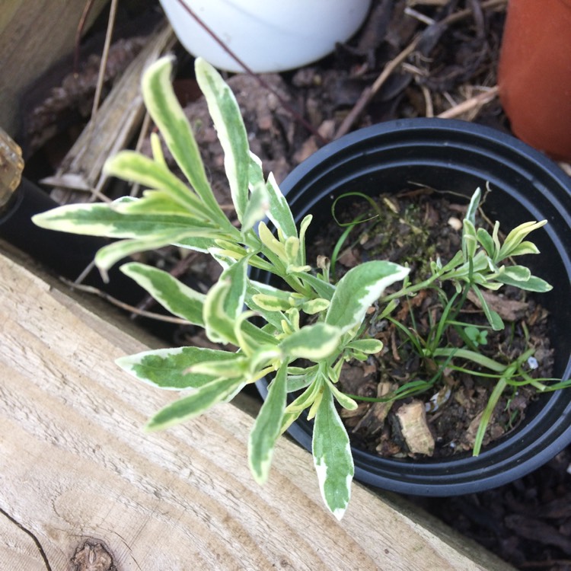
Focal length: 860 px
What distance separates the green leaf @ (111, 221) from the camera, in inches?
about 8.8 inches
Estimate depth: the thin stick @ (374, 88). I need it in inches.
about 15.9 inches
nearer the camera? the variegated leaf @ (177, 131) or the point at (44, 442)
the variegated leaf @ (177, 131)
Estimate depth: the point at (65, 448). I need it in inches.
about 11.3 inches
Depth to the point at (427, 94), please. I need it in inches.
about 16.0 inches
